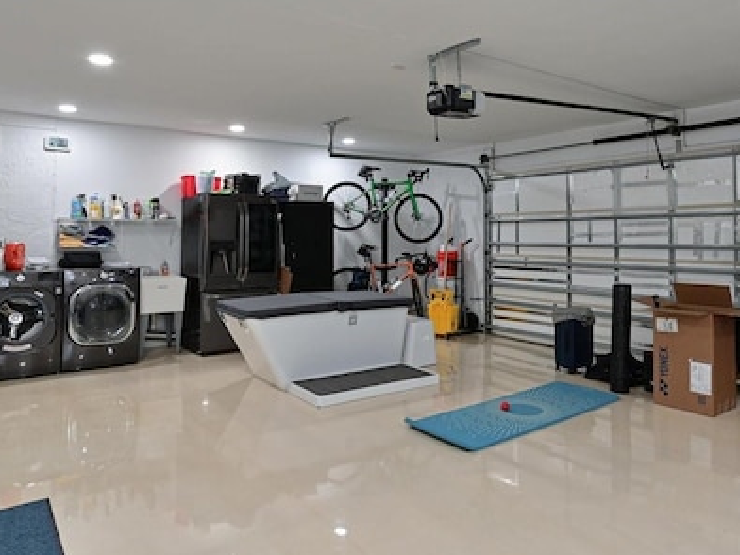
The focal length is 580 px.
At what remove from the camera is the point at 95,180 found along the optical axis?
692 centimetres

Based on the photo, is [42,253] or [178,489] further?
[42,253]

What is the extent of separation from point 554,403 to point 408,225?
4.87 metres

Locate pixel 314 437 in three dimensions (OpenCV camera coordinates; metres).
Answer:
(-0.36, 1.07, 4.08)

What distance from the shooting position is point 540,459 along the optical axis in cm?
362

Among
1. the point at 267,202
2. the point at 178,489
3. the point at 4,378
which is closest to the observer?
the point at 178,489

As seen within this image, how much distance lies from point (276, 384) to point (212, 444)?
1.38m

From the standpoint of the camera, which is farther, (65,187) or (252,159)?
(252,159)

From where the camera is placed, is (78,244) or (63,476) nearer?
(63,476)

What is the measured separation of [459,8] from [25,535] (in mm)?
3498

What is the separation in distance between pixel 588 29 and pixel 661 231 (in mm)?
3272

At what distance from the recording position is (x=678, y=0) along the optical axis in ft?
10.3

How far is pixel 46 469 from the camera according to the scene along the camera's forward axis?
12.0 feet

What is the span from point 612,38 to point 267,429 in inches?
142

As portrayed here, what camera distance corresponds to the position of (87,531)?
290cm

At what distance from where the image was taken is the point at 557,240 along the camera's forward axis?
7222mm

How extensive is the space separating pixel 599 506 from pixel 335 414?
2.12 meters

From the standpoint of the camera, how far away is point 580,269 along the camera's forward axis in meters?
6.92

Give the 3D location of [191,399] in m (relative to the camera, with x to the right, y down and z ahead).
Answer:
(-1.48, 1.01, 5.09)

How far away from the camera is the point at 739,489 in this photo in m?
3.15

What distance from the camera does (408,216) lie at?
9118mm

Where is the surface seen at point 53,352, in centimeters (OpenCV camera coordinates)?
(-307, 71, 598)

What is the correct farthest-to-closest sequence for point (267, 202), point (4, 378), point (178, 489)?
point (267, 202)
point (4, 378)
point (178, 489)
